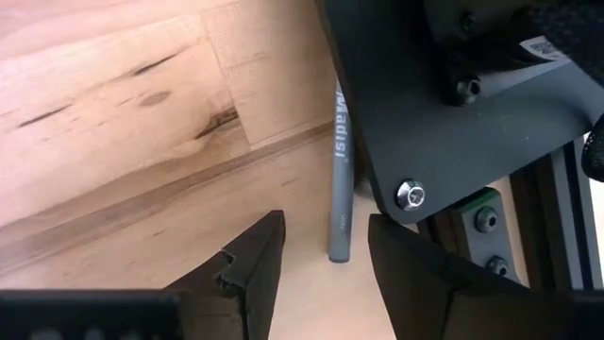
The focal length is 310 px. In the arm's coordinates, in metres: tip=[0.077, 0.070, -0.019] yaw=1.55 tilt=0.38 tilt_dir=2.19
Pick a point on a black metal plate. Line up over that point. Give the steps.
Black metal plate: at (453, 123)
Going straight down, the gripper lands at: (328, 223)
Offset right in the image: about 0.034 m
Offset up in the image: about 0.036 m
Image right, in the arm's axes = (cos(yaw), sin(yaw)) = (cos(1.55), sin(1.55)) = (0.021, 1.000)
Image up, in the arm's axes = (-sin(yaw), cos(yaw)) = (-1.000, 0.021)
Move = offset right * image right + offset up * image up = 0.034 * (0.021, 1.000) + 0.036 * (-1.000, 0.021) = (-0.035, 0.035) m
Target = tip + move = (0.077, 0.070) + (-0.035, 0.035) = (0.042, 0.105) m
Length of the move = sqrt((-0.035)^2 + 0.035^2) = 0.049 m
Already lined up (within 0.02 m)? 0.049 >= 0.02, so no
